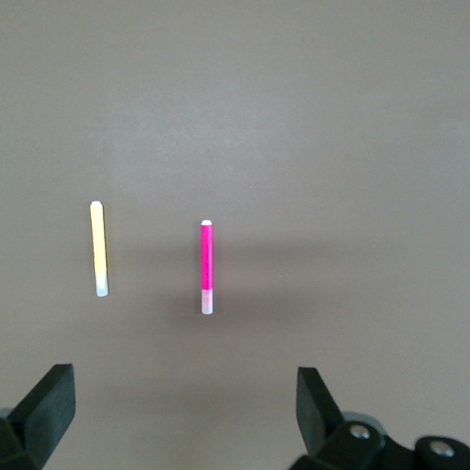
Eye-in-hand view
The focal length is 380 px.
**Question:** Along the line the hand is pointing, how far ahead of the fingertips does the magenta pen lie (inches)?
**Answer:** 14.3in

